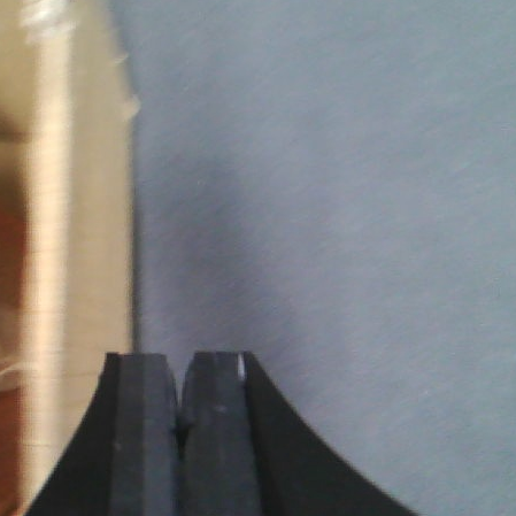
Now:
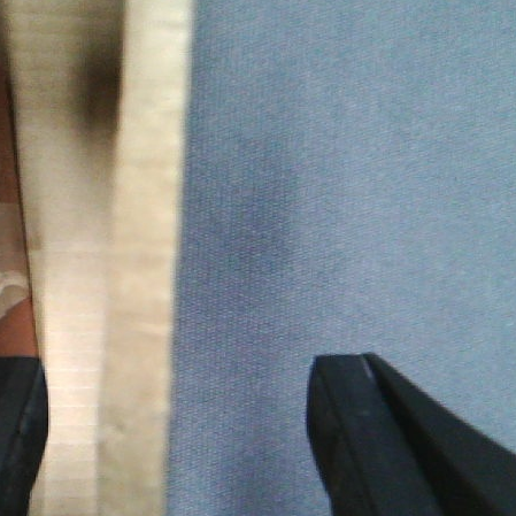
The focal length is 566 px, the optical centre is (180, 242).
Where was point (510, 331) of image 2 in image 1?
[426, 399]
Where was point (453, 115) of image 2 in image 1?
[354, 231]
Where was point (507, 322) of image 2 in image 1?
[422, 391]
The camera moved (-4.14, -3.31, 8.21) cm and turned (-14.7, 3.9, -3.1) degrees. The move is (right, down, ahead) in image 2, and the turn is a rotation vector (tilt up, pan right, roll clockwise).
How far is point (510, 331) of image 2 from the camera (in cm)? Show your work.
Same point in image 1: (426, 399)
Lens distortion: small
Without the rotation = (426, 399) rotated by (14.7, -3.9, 3.1) degrees = (369, 259)
Disparity in x = 369 - 510 = -141 px
Pixels from centre = 369 - 180 = 189 px
Depth = (focal length × move right - pixels from centre × move ahead) / disparity = (566 × (-4.14) - 189 × 8.21) / (-141) = (-2343.24 - 1551.69) / (-141) = -3894.93 / (-141) = 27.6 cm
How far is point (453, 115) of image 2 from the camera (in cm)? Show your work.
Same point in image 1: (354, 231)
Lens distortion: small
Without the rotation = (354, 231) rotated by (14.7, -3.9, 3.1) degrees = (322, 92)
Disparity in x = 322 - 453 = -131 px
Pixels from centre = 322 - 180 = 142 px
Depth = (focal length × move right - pixels from centre × move ahead) / disparity = (566 × (-4.14) - 142 × 8.21) / (-131) = (-2343.24 - 1165.82) / (-131) = -3509.06 / (-131) = 26.8 cm
